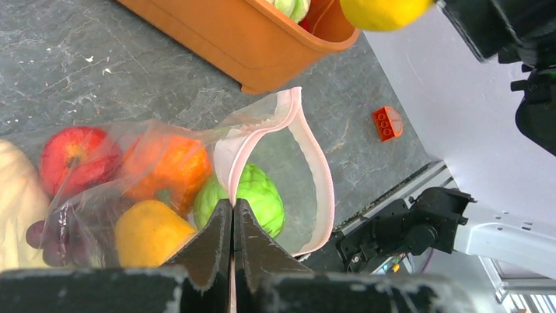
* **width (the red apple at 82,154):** 8.0 centimeters
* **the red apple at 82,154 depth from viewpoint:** 33.1 centimeters
